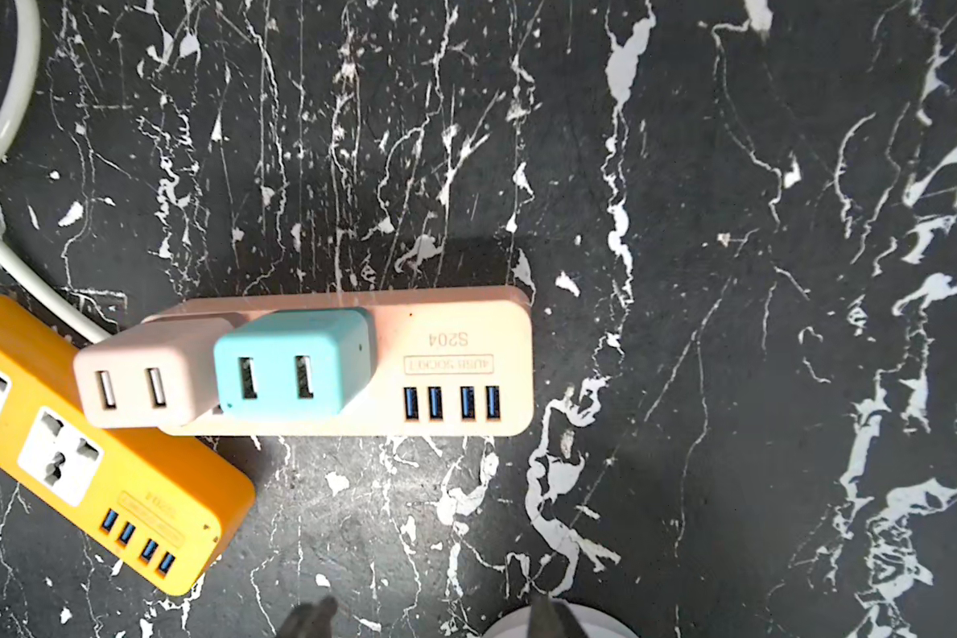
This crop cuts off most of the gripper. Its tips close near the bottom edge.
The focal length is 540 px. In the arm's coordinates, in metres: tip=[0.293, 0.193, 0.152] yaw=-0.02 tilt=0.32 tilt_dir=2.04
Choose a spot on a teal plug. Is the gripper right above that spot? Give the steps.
Teal plug: at (295, 363)
Where the gripper would land: (480, 415)
Offset right in the picture: about -0.052 m
Offset up in the picture: about 0.026 m
Picture right, in the arm's axes = (cos(yaw), sin(yaw)) = (cos(-0.02), sin(-0.02)) = (1.000, -0.020)
Picture up, in the arm's axes = (-sin(yaw), cos(yaw)) = (0.020, 1.000)
Move = offset right * picture right + offset up * picture up = -0.052 * (1.000, -0.020) + 0.026 * (0.020, 1.000) = (-0.051, 0.027) m
Target = tip + move = (0.293, 0.193) + (-0.051, 0.027) = (0.242, 0.220) m
Length of the move = sqrt((-0.051)^2 + 0.027^2) = 0.058 m
Lined up (within 0.02 m)? 0.058 >= 0.02, so no
